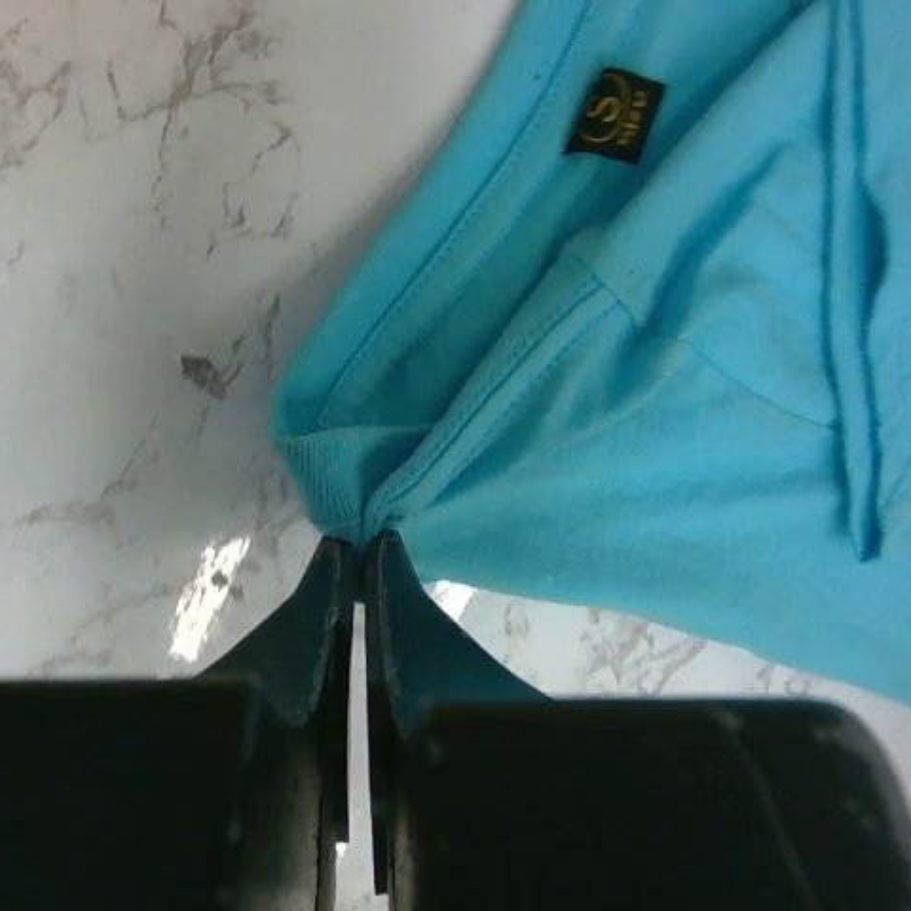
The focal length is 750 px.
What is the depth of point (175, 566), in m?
0.156
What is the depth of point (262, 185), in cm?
13.9
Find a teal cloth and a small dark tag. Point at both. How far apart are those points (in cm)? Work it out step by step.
Teal cloth: at (659, 388), depth ≈ 17.4 cm
Small dark tag: at (613, 124), depth ≈ 15.5 cm
Offset across the image ≈ 5.6 cm
Depth offset = 17.4 − 15.5 = 1.9 cm
Total distance = √(offset across the image² + depth offset²) = √(5.6² + 1.9²) = 5.9 cm
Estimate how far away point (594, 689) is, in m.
0.215
